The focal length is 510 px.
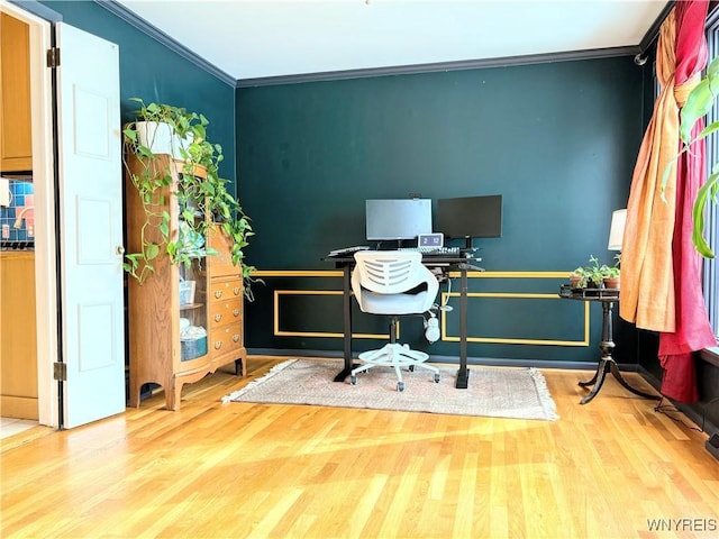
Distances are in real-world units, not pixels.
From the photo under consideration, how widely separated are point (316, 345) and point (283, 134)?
2.00 metres

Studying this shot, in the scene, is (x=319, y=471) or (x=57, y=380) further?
(x=57, y=380)

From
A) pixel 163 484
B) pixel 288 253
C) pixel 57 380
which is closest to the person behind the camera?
pixel 163 484

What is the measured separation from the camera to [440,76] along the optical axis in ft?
14.7

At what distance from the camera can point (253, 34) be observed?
3838mm

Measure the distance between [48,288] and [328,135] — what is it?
273 cm

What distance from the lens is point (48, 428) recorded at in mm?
2824

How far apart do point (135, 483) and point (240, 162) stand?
3.38 metres

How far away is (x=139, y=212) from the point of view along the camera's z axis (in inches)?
128

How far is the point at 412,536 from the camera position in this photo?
171 centimetres

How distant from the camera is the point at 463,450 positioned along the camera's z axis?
2473mm

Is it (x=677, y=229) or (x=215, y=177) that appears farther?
(x=215, y=177)

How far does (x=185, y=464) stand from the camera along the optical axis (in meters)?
2.33

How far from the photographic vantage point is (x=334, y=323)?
4.71 meters

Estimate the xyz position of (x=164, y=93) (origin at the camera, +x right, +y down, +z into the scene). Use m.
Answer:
(-1.48, -1.34, 3.88)

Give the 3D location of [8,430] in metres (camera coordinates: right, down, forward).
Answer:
(-1.92, 0.88, 2.80)

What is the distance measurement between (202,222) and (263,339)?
1754mm

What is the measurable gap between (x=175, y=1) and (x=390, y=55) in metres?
1.72

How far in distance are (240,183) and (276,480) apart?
10.9ft

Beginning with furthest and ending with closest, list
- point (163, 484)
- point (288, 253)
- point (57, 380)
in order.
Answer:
point (288, 253), point (57, 380), point (163, 484)

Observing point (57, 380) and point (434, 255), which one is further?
point (434, 255)

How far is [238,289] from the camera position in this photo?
400cm

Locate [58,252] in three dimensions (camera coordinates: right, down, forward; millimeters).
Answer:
(-1657, -96, 2818)
